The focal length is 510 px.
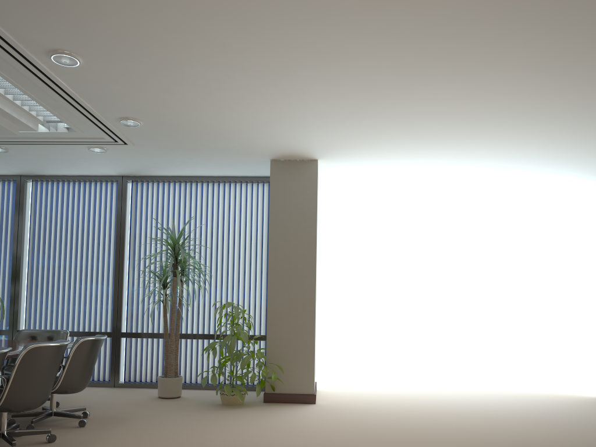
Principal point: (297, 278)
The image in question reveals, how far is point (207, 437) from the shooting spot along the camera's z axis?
455cm

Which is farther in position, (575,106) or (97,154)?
(97,154)

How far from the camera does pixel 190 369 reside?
24.0ft

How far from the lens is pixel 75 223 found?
7548 mm

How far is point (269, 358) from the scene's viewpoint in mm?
6347

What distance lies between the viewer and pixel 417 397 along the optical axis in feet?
22.5

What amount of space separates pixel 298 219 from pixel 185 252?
5.10 feet

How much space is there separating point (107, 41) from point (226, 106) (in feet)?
4.36

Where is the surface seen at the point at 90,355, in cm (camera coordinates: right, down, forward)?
(-199, 75, 492)

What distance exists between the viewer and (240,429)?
4879mm

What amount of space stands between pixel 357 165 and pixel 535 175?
2498mm

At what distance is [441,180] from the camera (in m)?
7.36

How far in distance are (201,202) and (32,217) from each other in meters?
2.52

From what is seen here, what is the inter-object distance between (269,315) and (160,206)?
98.8 inches

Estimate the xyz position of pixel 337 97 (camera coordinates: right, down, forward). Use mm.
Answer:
(350, -1607, 4568)

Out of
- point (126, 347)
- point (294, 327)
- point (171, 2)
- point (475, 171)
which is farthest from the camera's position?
point (126, 347)

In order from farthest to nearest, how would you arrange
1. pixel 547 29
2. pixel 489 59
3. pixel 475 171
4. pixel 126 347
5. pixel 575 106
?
pixel 126 347, pixel 475 171, pixel 575 106, pixel 489 59, pixel 547 29

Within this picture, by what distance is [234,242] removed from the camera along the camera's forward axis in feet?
24.5

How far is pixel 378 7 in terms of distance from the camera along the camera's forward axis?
320cm

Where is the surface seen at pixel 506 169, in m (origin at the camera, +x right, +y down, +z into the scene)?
(2.75, -1.43, 6.77)

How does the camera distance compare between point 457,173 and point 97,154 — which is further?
point 457,173

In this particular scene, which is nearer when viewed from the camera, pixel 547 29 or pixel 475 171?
pixel 547 29

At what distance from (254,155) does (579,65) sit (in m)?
3.62
